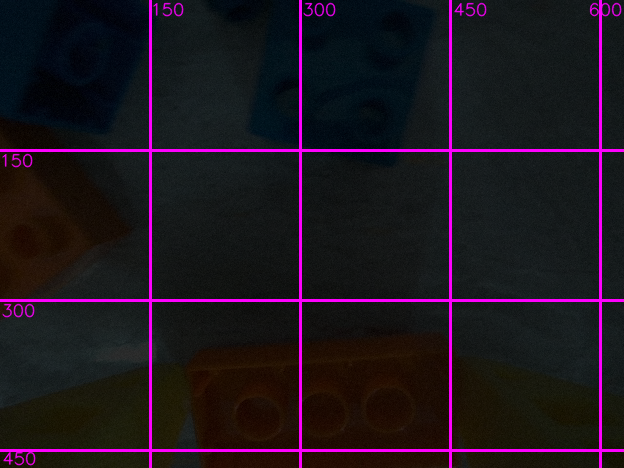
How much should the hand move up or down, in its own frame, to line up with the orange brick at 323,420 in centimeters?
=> down: 0.9
